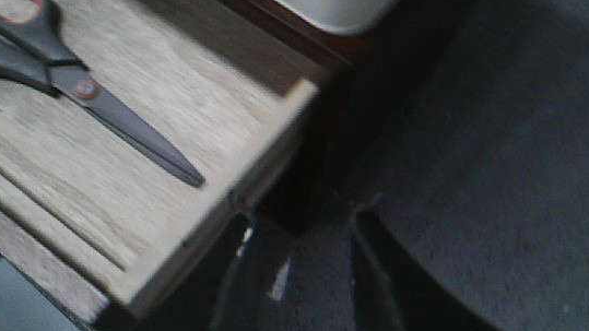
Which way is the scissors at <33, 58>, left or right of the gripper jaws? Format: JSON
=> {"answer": "left"}
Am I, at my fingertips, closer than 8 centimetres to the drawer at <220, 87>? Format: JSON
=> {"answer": false}
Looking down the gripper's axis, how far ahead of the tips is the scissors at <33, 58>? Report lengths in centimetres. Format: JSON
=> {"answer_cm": 17.8}
